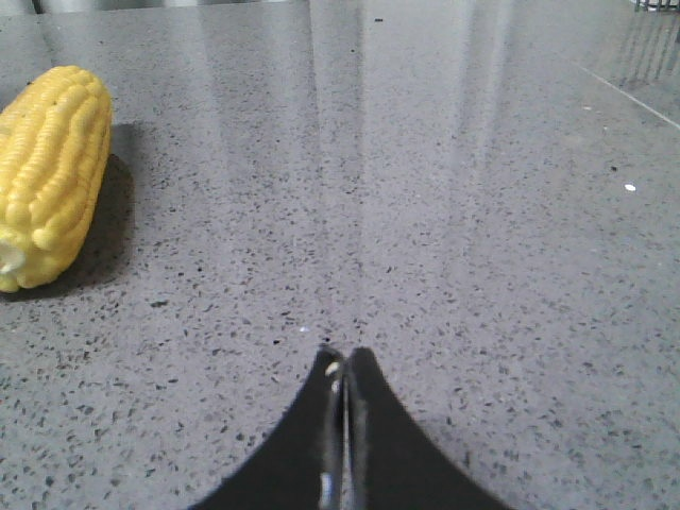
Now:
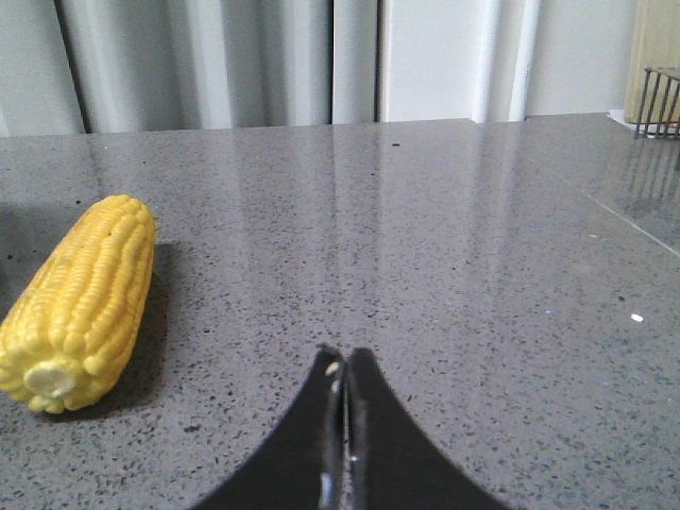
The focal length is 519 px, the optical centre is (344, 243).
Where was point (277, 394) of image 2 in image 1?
[250, 269]
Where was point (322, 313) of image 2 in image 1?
[297, 191]
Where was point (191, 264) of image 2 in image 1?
[155, 144]
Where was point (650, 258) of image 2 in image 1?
[646, 129]
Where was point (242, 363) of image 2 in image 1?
[212, 241]
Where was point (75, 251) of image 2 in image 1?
[16, 119]
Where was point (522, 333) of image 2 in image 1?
[508, 204]
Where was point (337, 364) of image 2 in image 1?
on the gripper
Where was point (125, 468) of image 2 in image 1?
[88, 343]
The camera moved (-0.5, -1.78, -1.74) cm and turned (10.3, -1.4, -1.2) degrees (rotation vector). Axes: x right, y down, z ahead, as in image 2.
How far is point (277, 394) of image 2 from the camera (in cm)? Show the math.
Same point in image 1: (250, 269)
Lens distortion: small
With the camera's turn undone = (250, 269) rotated by (-10.3, 1.4, 1.2) degrees = (259, 362)
Parallax in y = 362 - 394 = -32 px
Pixels from centre = 362 - 243 = 119 px
Depth = (focal length × move down - pixels from centre × move ahead) / parallax = (519 × (-1.78) - 119 × (-1.74)) / (-32) = (-923.82 - (-207.06)) / (-32) = -716.76 / (-32) = 22.4 cm
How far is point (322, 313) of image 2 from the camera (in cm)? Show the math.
Same point in image 1: (297, 191)
Lens distortion: small
With the camera's turn undone = (297, 191) rotated by (-10.3, 1.4, 1.2) degrees = (310, 284)
Parallax in y = 284 - 313 = -29 px
Pixels from centre = 284 - 243 = 41 px
Depth = (focal length × move down - pixels from centre × move ahead) / parallax = (519 × (-1.78) - 41 × (-1.74)) / (-29) = (-923.82 - (-71.34)) / (-29) = -852.48 / (-29) = 29.4 cm
